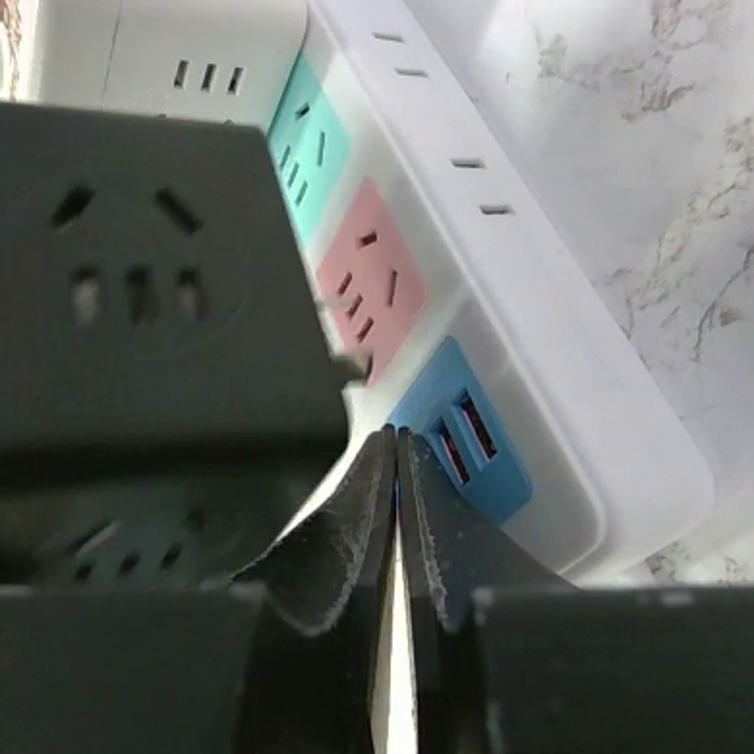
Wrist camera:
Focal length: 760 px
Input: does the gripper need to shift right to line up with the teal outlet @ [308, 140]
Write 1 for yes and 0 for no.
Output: 0
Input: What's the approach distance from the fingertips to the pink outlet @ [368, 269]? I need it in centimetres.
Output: Estimated 3cm.
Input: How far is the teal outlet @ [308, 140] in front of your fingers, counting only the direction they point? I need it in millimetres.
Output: Around 68mm forward.
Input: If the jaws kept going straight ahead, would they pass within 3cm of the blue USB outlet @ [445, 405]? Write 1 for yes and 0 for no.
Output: 1
